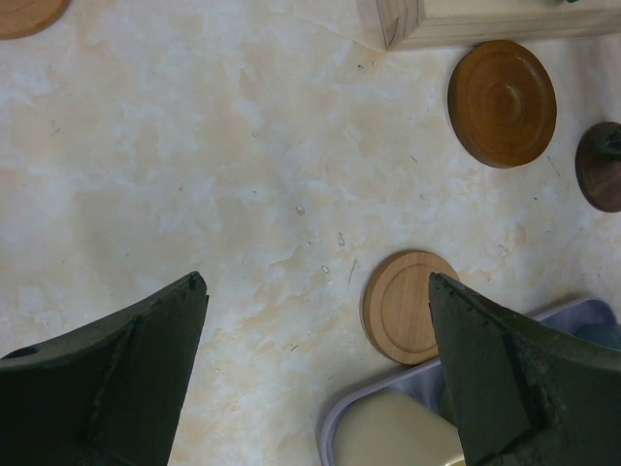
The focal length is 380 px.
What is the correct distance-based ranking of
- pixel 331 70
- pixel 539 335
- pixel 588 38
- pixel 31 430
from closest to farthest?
pixel 31 430 < pixel 539 335 < pixel 331 70 < pixel 588 38

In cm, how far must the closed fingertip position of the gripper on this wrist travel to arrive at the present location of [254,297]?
12.5

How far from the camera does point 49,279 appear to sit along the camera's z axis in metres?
0.23

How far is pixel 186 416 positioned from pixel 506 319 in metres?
0.22

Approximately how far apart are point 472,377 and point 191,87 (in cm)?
23.8

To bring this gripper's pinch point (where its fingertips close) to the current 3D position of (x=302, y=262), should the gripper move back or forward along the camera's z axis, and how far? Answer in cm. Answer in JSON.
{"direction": "forward", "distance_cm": 12.5}

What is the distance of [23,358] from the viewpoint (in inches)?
2.65

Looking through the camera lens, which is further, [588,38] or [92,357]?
[588,38]

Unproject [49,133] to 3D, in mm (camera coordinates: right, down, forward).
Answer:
(-160, -60, 226)

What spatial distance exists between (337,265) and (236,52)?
0.17 metres

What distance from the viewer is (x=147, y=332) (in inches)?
3.83

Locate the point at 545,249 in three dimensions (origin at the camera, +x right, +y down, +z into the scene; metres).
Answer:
(0.214, 0.015, 0.349)

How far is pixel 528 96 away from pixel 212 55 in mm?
270

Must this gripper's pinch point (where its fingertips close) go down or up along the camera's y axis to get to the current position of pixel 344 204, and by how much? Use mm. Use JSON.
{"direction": "up", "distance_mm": 41}

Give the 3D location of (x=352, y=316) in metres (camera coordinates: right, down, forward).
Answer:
(0.028, 0.062, 0.286)

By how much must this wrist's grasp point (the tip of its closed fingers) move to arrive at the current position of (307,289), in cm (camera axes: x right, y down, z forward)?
(-0.7, 2.1, 12.6)

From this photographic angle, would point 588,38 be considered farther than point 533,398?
Yes

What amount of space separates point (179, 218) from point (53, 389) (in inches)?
7.64

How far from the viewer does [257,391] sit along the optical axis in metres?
0.26

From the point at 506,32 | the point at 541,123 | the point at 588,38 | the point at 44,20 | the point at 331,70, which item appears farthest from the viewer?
the point at 588,38

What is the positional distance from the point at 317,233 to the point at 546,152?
239 mm

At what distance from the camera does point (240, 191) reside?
26.1 cm

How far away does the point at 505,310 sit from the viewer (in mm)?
107

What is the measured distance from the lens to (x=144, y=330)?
0.313 ft

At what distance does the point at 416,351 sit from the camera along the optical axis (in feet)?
0.98

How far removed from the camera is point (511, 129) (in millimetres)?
328

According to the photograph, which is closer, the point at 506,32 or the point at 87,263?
the point at 87,263
